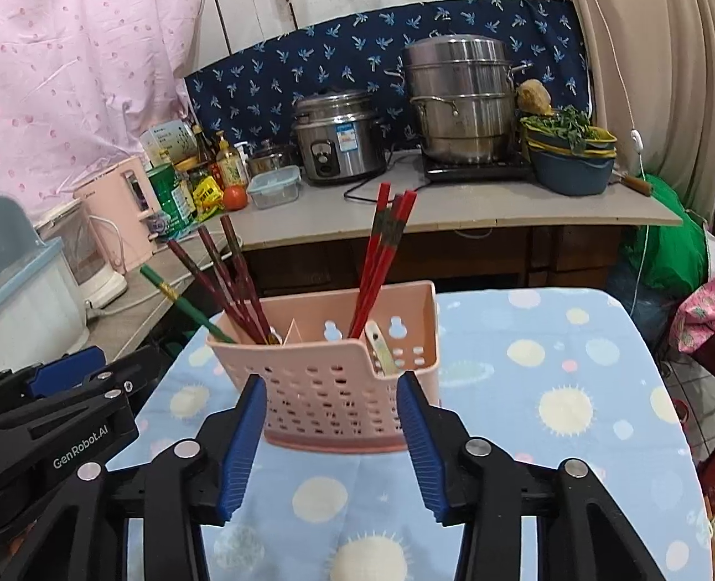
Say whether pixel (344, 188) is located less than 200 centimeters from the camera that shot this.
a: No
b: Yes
b
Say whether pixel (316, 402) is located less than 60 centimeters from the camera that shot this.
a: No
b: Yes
b
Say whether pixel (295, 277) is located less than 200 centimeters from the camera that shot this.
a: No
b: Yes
b
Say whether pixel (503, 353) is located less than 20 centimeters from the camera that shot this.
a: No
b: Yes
a
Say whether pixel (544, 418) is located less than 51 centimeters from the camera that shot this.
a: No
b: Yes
b
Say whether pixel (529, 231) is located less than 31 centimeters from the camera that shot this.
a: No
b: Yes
a
